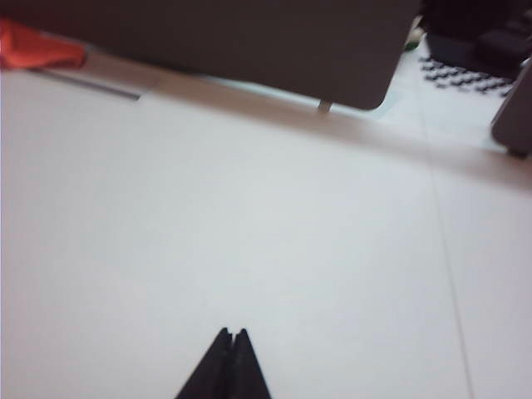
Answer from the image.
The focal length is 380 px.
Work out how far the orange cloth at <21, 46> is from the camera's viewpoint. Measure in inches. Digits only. 28.8
